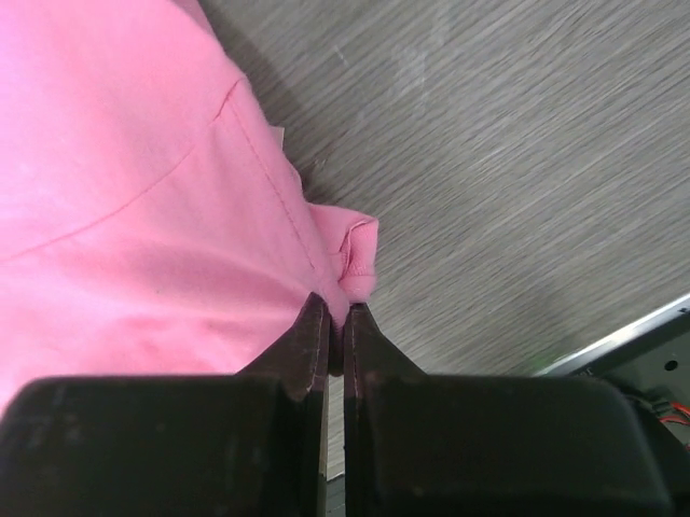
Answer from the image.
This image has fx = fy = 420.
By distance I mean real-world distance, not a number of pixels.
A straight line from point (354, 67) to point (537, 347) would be 6.2 in long.
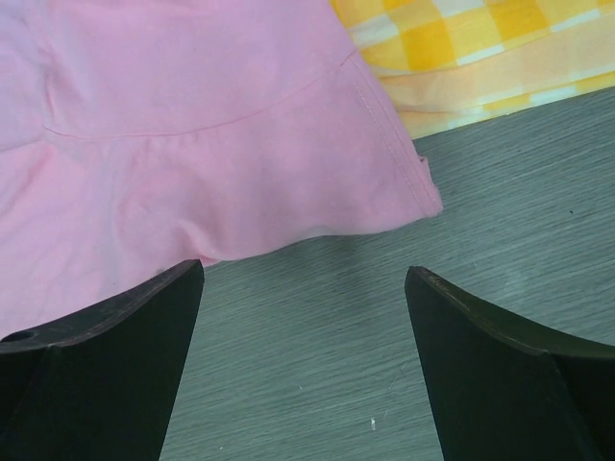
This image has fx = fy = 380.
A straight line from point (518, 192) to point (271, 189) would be 6.0 in long.
